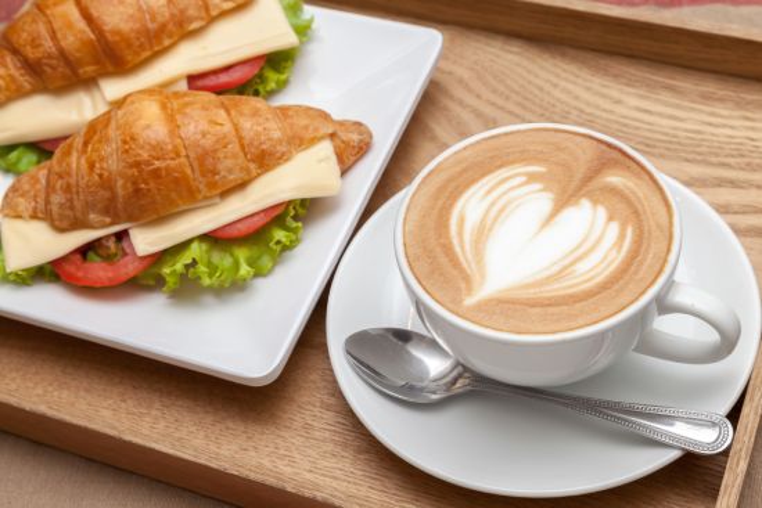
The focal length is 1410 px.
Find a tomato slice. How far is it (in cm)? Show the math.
Pixel: (103, 269)
Edges: (56, 271), (160, 256)
Apparent size = √((160 − 56)² + (271 − 256)²) = 105 px
Physical size ≈ 4.0 cm
Depth = focal length × physical size / apparent size = 1410 × 4.0 / 105 = 53.7 cm
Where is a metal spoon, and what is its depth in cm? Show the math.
Pixel: (449, 378)
Edges: (344, 348), (732, 439)
Apparent size = √((732 − 344)² + (439 − 348)²) = 399 px
Physical size ≈ 13.2 cm
Depth = focal length × physical size / apparent size = 1410 × 13.2 / 399 = 46.6 cm
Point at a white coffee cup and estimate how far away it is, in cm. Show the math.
Pixel: (585, 339)
Edges: (408, 289), (740, 328)
Apparent size = √((740 − 408)² + (328 − 289)²) = 334 px
Physical size ≈ 10.2 cm
Depth = focal length × physical size / apparent size = 1410 × 10.2 / 334 = 43.1 cm
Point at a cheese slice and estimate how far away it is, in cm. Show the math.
Pixel: (247, 198)
Edges: (136, 245), (335, 162)
Apparent size = √((335 − 136)² + (245 − 162)²) = 216 px
Physical size ≈ 8.4 cm
Depth = focal length × physical size / apparent size = 1410 × 8.4 / 216 = 54.8 cm
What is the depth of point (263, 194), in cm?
54.5
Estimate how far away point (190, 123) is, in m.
0.54
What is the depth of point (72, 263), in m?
0.55
